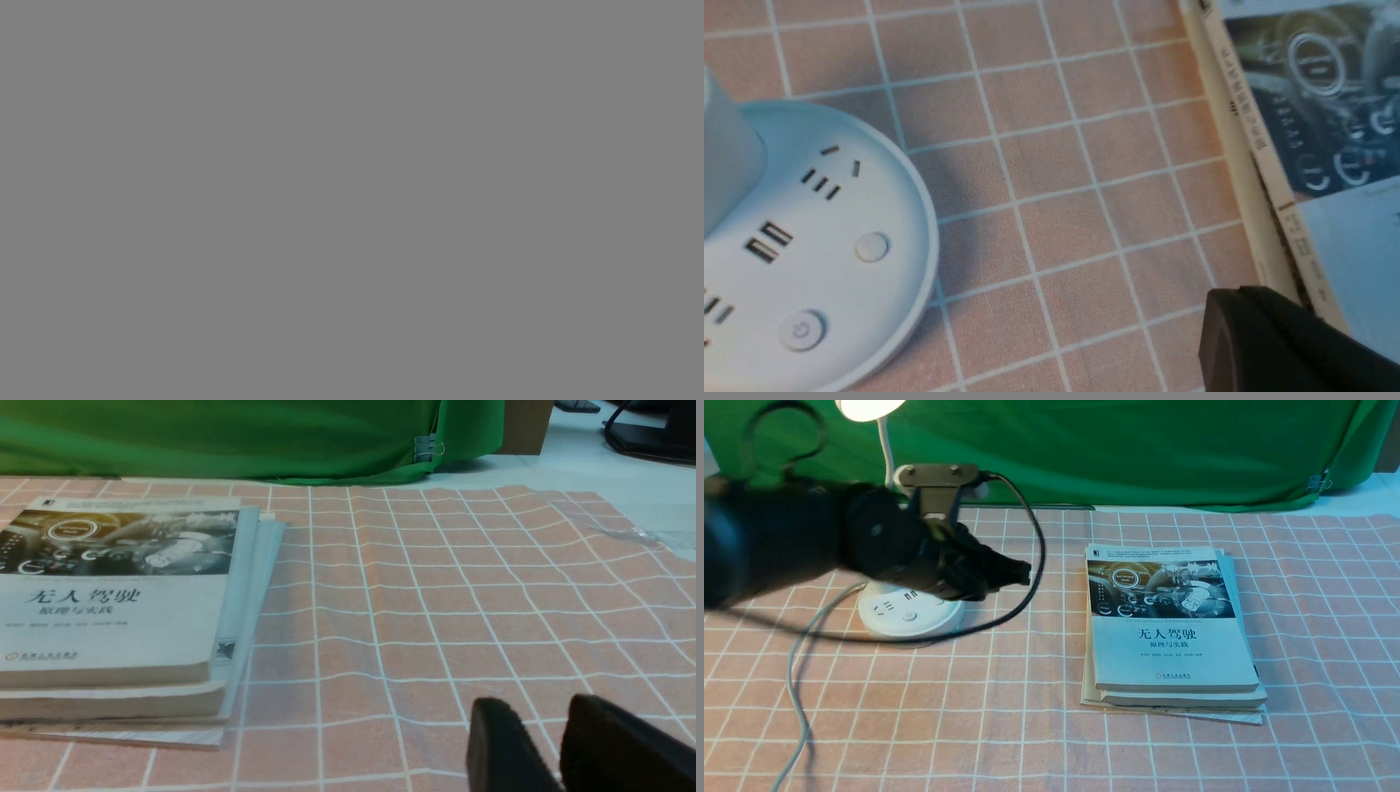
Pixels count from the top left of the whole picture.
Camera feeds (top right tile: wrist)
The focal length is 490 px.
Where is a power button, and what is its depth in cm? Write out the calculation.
Pixel: (801, 329)
Endpoints: (792, 314), (812, 348)
Span in pixels = √((812 − 792)² + (348 − 314)²) = 39 px
True span ≈ 1.4 cm
Depth = focal length × true span / span in pixels = 490 × 1.4 / 39 = 17.6 cm
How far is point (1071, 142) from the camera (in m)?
0.25
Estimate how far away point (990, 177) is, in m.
0.24
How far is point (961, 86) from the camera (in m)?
0.25
